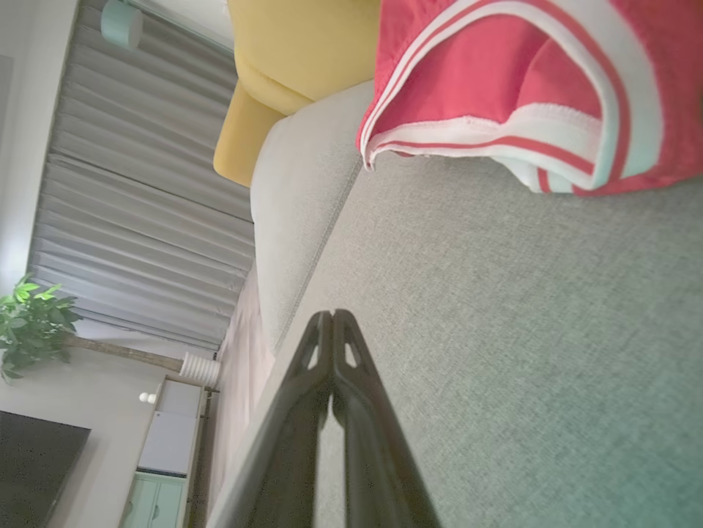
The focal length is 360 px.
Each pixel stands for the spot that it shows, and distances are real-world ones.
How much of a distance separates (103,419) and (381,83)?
335.3cm

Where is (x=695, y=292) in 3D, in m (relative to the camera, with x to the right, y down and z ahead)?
(0.103, 0.008, 0.111)

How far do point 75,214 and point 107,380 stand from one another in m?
1.600

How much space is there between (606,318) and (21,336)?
151.37 inches

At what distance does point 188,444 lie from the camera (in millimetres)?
2434

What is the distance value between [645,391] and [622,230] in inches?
2.21

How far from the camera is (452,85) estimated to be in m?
0.188

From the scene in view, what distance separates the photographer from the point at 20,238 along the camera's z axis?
10.291ft

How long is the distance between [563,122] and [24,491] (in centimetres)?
301.6

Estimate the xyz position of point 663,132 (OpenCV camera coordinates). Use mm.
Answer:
(91, -38, 111)

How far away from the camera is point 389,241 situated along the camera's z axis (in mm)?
271

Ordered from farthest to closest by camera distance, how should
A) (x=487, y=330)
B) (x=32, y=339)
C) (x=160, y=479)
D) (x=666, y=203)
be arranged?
(x=32, y=339) → (x=160, y=479) → (x=487, y=330) → (x=666, y=203)

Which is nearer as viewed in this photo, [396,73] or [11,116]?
[396,73]

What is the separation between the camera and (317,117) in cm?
88.6

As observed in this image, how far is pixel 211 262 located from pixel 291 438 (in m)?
4.015

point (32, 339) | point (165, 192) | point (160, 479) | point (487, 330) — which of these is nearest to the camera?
point (487, 330)

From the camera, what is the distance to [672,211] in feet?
0.404

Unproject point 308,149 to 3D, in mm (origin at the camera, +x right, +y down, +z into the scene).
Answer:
(-98, -258, 836)

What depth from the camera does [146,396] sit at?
2.956 metres

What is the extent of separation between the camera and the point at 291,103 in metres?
1.846

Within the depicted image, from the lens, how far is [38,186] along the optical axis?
305.6 cm

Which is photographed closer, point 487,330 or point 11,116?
point 487,330
